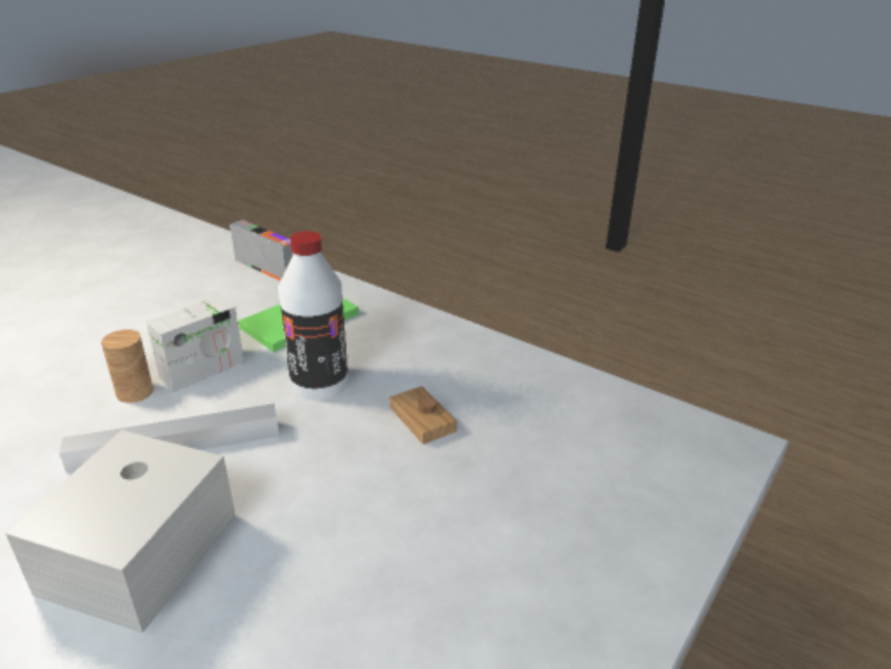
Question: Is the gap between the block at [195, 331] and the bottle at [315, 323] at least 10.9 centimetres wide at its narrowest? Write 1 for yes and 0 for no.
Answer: 0

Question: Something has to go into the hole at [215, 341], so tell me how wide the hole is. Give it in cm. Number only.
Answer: 3.6

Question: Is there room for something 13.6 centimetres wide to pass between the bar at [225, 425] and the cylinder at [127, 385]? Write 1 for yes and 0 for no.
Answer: 0

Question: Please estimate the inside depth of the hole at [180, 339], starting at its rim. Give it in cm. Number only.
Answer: 1.4

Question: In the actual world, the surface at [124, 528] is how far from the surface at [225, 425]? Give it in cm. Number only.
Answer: 17.9

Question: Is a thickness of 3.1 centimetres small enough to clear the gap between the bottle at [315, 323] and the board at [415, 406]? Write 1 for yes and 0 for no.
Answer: 1

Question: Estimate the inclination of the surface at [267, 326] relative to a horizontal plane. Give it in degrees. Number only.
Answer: 1

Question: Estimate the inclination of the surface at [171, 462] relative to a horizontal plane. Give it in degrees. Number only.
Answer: 0

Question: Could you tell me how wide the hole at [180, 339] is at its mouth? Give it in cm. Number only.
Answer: 1.5

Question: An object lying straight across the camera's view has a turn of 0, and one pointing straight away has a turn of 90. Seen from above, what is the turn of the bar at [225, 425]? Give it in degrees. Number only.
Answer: 17

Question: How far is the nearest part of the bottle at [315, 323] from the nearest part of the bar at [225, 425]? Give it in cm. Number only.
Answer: 4.4

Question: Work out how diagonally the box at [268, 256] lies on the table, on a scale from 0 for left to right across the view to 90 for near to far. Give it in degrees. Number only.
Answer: 39

